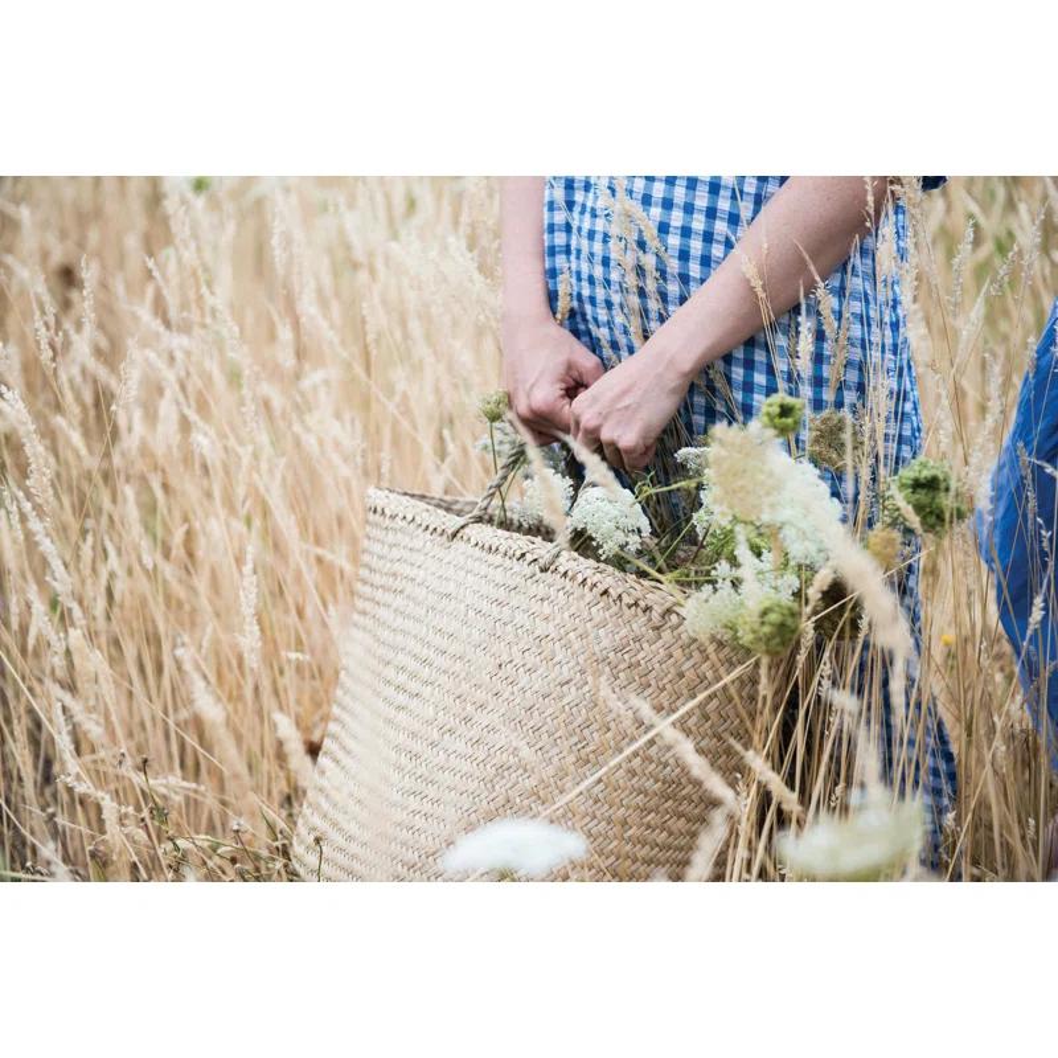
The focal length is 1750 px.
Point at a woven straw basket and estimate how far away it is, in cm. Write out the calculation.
Pixel: (508, 705)
Edges: (337, 689), (746, 721)
Size in pixels = √((746 - 337)² + (721 - 689)²) = 410 px
True size ≈ 36.0 cm
Depth = focal length · true size / size in pixels = 1750 · 36.0 / 410 = 153.7 cm
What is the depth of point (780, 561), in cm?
145.5
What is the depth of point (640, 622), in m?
1.489
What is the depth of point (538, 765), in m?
1.507
